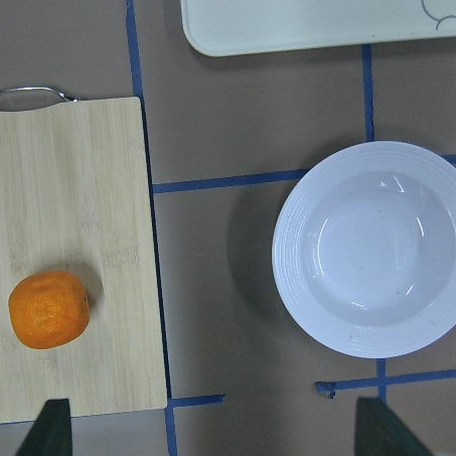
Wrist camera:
Prompt: What is the Euclidean distance from the gripper fingertips to the orange in inches? Format: JSON
Response: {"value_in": 11.8}

